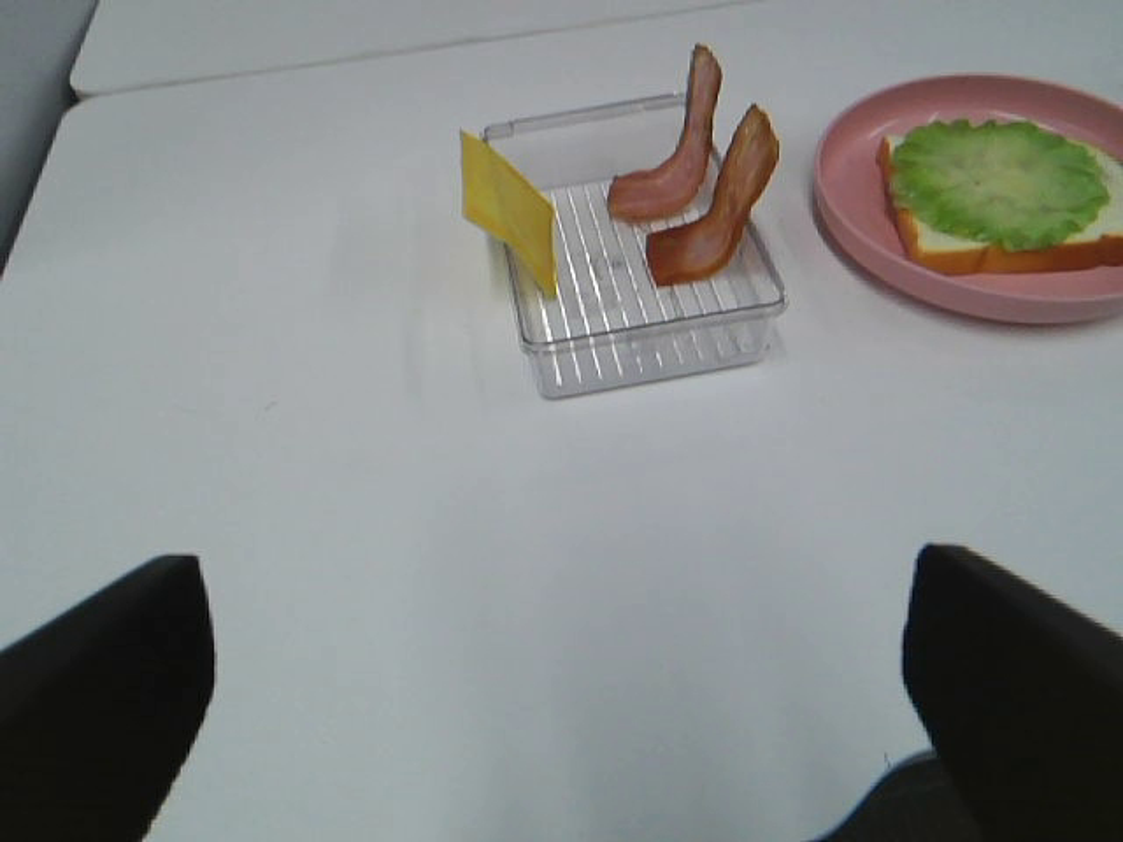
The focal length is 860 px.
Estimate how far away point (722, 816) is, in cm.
32.3
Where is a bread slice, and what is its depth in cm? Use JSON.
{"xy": [1094, 246], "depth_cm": 46.7}
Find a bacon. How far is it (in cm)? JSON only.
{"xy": [644, 193], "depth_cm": 53.3}
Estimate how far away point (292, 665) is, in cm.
37.1
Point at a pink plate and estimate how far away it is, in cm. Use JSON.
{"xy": [848, 176], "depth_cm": 54.2}
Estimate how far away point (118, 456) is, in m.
0.45
